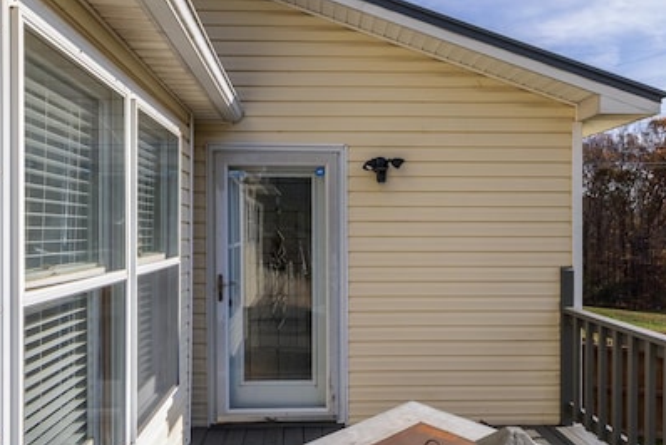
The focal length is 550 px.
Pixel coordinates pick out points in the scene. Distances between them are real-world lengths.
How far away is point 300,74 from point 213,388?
2.43 meters

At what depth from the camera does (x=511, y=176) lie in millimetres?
4183

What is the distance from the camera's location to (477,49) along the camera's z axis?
148 inches

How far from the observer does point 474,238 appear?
13.7 ft

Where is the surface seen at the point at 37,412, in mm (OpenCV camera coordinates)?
(-885, 569, 1580)

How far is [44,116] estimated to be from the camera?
162cm

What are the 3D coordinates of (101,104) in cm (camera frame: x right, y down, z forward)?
(-89, -45, 208)

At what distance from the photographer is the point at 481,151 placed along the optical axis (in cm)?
418

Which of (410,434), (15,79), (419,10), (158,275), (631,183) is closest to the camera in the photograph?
(15,79)

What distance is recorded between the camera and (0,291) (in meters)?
1.32

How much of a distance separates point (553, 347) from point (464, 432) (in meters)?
2.23

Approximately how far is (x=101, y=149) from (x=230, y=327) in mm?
2254

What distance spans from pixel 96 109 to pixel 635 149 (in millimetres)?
14291

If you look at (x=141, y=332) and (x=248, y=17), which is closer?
(x=141, y=332)

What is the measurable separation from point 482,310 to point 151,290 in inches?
98.3

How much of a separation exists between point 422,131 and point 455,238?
845 mm

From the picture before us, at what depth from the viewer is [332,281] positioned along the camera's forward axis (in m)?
4.11

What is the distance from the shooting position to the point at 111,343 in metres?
2.15

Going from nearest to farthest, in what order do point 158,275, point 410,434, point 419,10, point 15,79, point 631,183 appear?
point 15,79 < point 410,434 < point 158,275 < point 419,10 < point 631,183

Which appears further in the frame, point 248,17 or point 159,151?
point 248,17

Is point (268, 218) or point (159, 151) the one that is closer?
point (159, 151)

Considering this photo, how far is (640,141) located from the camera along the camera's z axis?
45.0ft

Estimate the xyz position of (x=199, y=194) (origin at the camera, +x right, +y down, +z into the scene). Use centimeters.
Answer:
(-99, -20, 402)
